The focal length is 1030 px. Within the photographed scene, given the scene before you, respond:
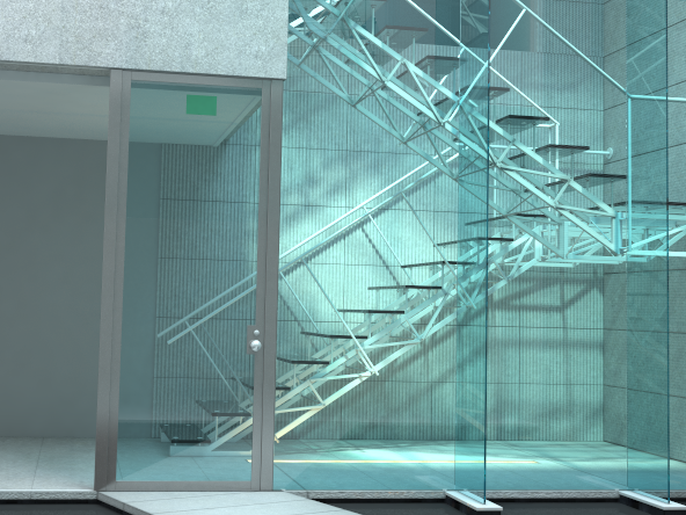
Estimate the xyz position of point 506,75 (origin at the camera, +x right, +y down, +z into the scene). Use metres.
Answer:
(0.86, -0.96, 5.48)

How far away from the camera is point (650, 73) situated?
5427 mm

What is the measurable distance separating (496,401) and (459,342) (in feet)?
1.23

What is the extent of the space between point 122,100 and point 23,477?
6.48 ft

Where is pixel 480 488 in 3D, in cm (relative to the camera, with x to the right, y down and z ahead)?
(64, 109, 499)

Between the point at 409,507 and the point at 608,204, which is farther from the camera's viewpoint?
the point at 608,204

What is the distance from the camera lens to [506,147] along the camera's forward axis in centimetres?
547

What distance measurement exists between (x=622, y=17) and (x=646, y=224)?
1.15 m

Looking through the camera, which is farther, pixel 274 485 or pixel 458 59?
pixel 458 59

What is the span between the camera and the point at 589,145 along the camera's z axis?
559 cm

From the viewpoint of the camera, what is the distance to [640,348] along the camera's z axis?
546 centimetres

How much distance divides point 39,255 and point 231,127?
2287 mm

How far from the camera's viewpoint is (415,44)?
5.36 metres

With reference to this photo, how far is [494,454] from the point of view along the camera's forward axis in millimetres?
5374

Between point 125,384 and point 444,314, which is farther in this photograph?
point 444,314

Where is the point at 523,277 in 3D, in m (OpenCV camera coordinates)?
(0.93, 0.10, 5.46)

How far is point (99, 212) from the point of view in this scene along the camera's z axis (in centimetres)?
684

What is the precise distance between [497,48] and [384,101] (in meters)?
0.69

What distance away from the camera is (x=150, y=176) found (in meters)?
4.99

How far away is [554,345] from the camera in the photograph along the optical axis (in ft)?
18.0

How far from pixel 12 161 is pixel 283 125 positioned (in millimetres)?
2460
